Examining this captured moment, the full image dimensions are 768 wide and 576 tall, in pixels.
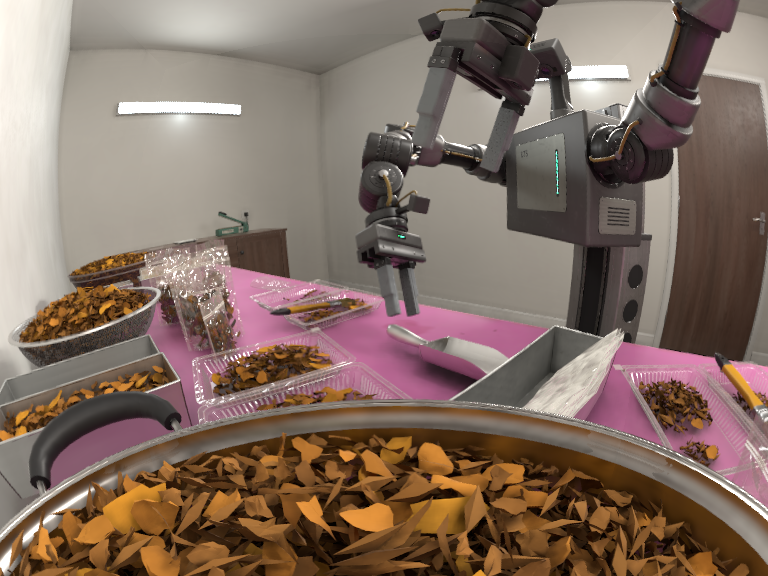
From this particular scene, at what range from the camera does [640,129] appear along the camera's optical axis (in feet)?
1.108

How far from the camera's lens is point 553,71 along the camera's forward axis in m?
0.544

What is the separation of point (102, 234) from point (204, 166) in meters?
1.094

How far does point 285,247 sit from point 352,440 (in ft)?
9.095

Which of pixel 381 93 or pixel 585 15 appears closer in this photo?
pixel 585 15

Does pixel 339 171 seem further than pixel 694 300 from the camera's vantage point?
Yes

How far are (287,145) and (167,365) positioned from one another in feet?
10.880

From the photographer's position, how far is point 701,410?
22.3 centimetres

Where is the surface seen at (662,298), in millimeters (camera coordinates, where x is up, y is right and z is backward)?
(-73, 1947, -1672)

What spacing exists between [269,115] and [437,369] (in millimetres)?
3325

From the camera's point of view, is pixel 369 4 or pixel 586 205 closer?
pixel 586 205

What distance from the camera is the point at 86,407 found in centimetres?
13.7

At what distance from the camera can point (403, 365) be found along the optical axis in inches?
17.47

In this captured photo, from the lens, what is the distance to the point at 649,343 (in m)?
1.779

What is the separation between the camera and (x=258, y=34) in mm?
2052

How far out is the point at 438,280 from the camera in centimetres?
288.9

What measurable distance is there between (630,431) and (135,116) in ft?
10.565

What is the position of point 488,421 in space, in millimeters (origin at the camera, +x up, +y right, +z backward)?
(-81, 63, -177)

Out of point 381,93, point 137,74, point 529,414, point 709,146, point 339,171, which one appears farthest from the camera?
point 339,171

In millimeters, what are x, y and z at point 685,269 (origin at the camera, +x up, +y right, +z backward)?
(127, 2065, -1531)

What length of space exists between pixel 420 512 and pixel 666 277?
2.476 metres

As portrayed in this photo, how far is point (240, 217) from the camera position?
2.849 metres

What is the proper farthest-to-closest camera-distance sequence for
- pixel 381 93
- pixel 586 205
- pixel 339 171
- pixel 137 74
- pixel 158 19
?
1. pixel 339 171
2. pixel 381 93
3. pixel 137 74
4. pixel 158 19
5. pixel 586 205
